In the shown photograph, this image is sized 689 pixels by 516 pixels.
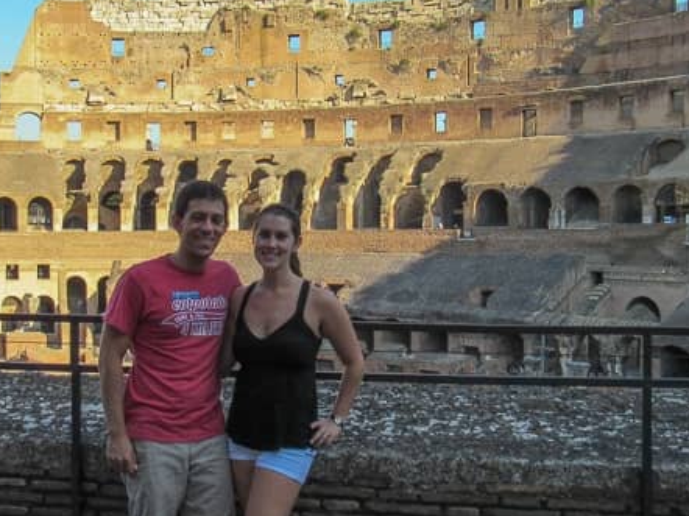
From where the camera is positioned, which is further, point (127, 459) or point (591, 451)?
point (591, 451)

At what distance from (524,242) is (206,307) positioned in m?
28.2

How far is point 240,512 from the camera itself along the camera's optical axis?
11.9 feet

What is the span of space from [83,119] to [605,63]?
24827mm

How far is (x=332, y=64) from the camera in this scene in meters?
46.6

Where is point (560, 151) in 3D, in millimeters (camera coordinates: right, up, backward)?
(8360, 4150, -35602)

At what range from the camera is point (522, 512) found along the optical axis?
387cm

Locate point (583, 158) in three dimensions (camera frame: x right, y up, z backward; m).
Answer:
(8.96, 3.77, -34.50)

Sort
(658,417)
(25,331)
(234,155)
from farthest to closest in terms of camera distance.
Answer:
(234,155)
(25,331)
(658,417)

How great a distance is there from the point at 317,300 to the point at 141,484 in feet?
3.35

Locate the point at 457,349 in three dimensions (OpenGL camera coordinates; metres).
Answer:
(3.15, -2.61, -25.41)

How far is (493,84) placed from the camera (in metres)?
43.3

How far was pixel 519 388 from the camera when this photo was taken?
567cm

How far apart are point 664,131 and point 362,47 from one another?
57.6ft

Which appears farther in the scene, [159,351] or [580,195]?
[580,195]

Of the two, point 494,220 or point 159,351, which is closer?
point 159,351

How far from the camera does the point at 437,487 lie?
386 cm

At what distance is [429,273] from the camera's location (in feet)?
100

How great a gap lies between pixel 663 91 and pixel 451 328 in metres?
34.0

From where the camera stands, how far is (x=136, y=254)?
120ft

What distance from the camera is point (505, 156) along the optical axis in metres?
36.7

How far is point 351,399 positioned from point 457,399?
1.42 m

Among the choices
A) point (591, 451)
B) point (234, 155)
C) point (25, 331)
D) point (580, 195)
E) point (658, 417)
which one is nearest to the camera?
point (591, 451)
